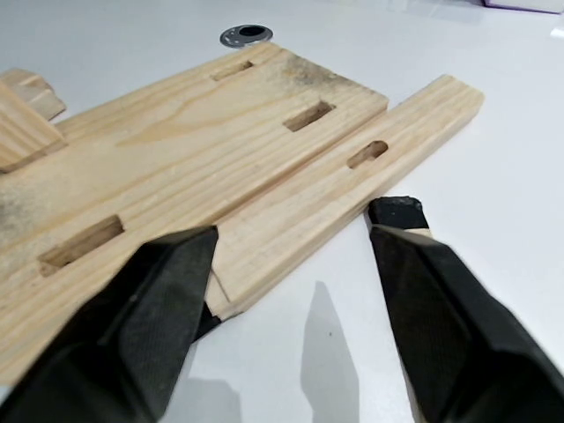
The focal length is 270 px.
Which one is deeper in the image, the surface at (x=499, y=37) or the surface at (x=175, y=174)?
surface at (x=499, y=37)

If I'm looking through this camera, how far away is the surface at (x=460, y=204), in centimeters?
15.7

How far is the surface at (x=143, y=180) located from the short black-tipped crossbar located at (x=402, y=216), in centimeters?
13.9

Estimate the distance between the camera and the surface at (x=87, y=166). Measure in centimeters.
15.1

